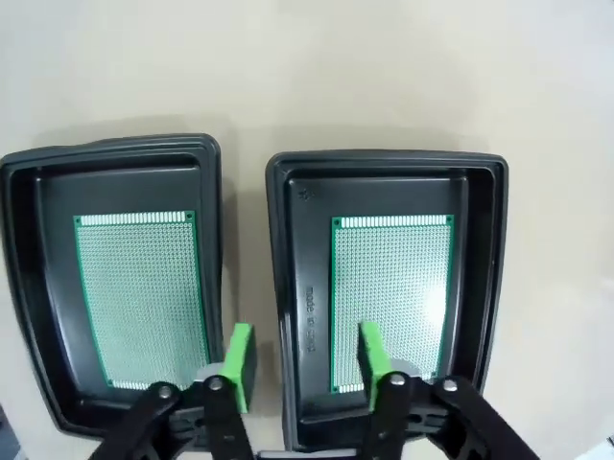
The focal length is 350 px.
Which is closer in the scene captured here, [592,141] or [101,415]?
[101,415]

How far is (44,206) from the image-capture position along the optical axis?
0.559 feet

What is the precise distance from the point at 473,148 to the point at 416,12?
9.6 centimetres

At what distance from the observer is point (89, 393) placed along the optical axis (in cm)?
19.7

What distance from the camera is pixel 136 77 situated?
6.59 inches

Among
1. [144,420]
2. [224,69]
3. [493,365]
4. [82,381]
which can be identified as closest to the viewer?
[144,420]

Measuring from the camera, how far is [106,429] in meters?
0.18

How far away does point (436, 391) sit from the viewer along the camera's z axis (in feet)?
0.31

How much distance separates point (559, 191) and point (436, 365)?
16.5cm

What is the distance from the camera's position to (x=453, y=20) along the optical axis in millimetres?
183

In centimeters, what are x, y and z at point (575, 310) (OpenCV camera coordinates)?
(24.6, 7.1, 24.1)

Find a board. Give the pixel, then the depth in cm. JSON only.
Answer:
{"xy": [139, 298], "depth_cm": 19.0}

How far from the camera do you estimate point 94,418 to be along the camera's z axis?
7.29 inches

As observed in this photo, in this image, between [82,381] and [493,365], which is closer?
[82,381]

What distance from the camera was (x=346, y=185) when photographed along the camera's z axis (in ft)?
0.62

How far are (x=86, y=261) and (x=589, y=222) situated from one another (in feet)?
1.26

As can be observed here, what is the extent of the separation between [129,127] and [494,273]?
9.13 inches

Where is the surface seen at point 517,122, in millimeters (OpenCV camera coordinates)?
(148, -79, 201)
